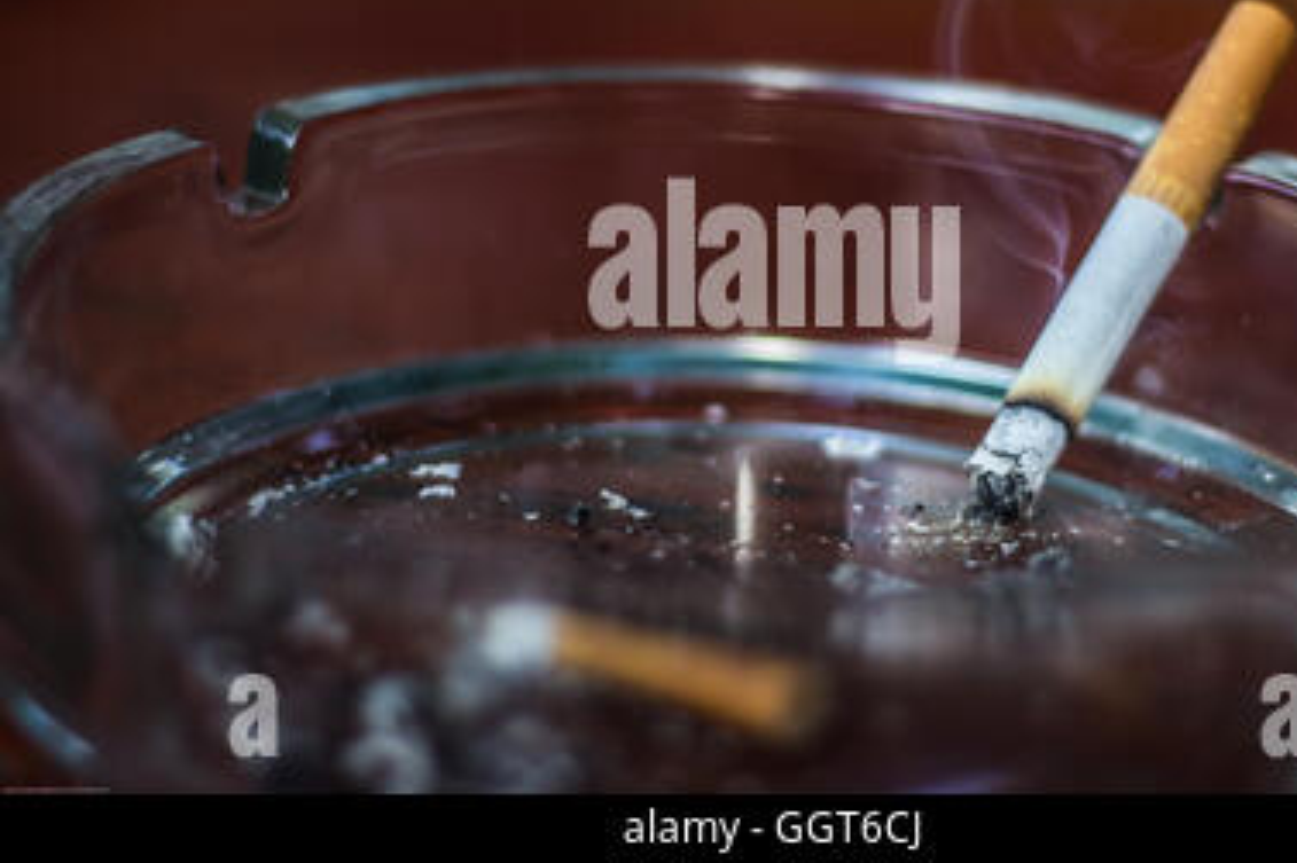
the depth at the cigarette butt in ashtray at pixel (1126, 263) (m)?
0.348 m.

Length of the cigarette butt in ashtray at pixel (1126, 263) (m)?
0.066 m.

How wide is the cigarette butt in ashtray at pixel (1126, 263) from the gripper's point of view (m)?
0.009 m.

